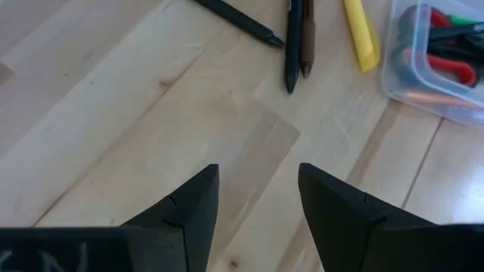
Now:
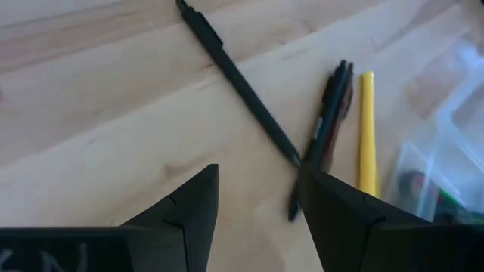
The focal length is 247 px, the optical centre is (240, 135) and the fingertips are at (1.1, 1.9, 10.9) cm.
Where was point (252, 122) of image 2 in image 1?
[221, 21]
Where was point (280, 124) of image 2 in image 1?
[247, 13]
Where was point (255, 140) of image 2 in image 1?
[230, 35]
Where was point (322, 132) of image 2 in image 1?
[296, 1]
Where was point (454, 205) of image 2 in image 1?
[467, 23]
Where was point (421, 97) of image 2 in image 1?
out of view
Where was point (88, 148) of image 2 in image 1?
[90, 90]
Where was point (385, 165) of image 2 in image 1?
[378, 11]
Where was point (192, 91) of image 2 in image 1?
[158, 14]
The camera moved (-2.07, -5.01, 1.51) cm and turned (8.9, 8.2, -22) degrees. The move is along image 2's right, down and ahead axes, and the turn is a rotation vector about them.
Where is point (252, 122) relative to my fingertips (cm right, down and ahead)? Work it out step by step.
Match in image 1: (221, 21)
Lens distortion: small
With the camera's turn undone = (221, 21) rotated by (-8.9, -8.2, 22) degrees = (223, 58)
Shift in y = 58 - 122 = -64 px
Pixels from centre = 58 - 135 = -77 px
Depth = (focal length × move down - pixels from centre × move ahead) / shift = (247 × (-5.01) - (-77) × 1.51) / (-64) = (-1237.47 - (-116.27)) / (-64) = -1121.2 / (-64) = 17.5 cm
Right of the camera = (x - centre x) × depth / focal length = (252 - 240) × 17.5 / 247 = 0.9 cm
Down from the camera = (y - centre y) × depth / focal length = (122 - 135) × 17.5 / 247 = -0.9 cm
Offset = (right, down, depth) - fingertips = (0.9, -0.9, 17.5) - (1.1, 1.9, 10.9) = (-0.2, -2.8, 6.6) cm
Between the fingers? no
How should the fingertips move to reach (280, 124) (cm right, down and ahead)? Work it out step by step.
Match in image 1: (247, 13)
Lens distortion: small
With the camera's turn undone = (247, 13) rotated by (-8.9, -8.2, 22) degrees = (248, 62)
Shift in y = 62 - 124 = -62 px
Pixels from centre = 62 - 135 = -73 px
Depth = (focal length × move down - pixels from centre × move ahead) / shift = (247 × (-5.01) - (-73) × 1.51) / (-62) = (-1237.47 - (-110.23)) / (-62) = -1127.24 / (-62) = 18.2 cm
Right of the camera = (x - centre x) × depth / focal length = (280 - 240) × 18.2 / 247 = 2.9 cm
Down from the camera = (y - centre y) × depth / focal length = (124 - 135) × 18.2 / 247 = -0.8 cm
Offset = (right, down, depth) - fingertips = (2.9, -0.8, 18.2) - (1.1, 1.9, 10.9) = (1.8, -2.7, 7.3) cm
Between the fingers? no
